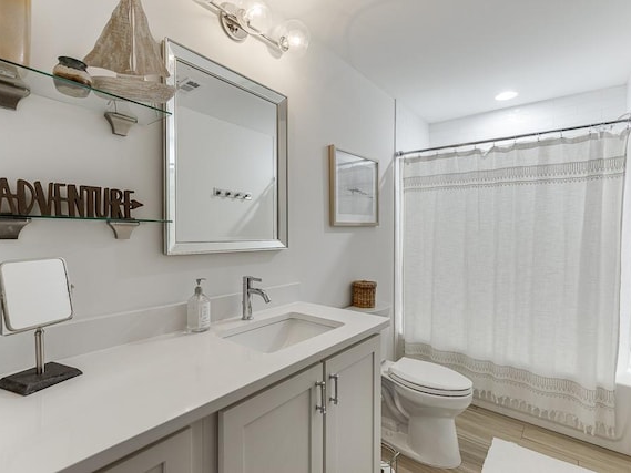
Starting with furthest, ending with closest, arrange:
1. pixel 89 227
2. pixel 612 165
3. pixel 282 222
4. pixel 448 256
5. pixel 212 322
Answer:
1. pixel 448 256
2. pixel 612 165
3. pixel 282 222
4. pixel 212 322
5. pixel 89 227

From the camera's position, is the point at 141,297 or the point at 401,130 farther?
the point at 401,130

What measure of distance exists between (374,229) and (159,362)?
1.82 metres

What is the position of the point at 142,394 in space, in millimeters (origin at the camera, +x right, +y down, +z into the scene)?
(-392, 359, 767)

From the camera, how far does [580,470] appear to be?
184cm

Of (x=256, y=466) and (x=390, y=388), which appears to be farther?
(x=390, y=388)

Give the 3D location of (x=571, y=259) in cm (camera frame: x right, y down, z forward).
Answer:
(156, 14, 213)

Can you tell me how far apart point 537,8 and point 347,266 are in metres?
1.64

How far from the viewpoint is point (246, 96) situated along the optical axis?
154cm

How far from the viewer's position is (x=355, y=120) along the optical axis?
229 centimetres

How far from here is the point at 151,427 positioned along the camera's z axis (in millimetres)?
641

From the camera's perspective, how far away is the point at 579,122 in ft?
8.66

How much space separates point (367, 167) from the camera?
241 cm

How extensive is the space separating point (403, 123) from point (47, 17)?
248 cm

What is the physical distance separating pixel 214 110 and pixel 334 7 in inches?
32.2

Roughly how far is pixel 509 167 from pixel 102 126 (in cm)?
236

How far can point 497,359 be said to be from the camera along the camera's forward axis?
2.39 meters

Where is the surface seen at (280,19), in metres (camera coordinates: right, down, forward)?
(-0.18, -1.09, 1.71)

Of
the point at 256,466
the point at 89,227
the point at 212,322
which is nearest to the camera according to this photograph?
the point at 256,466

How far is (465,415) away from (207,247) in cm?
211

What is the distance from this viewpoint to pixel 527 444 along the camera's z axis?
2064 mm

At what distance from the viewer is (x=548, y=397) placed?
7.26 ft

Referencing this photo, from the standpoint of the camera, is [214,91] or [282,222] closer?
[214,91]
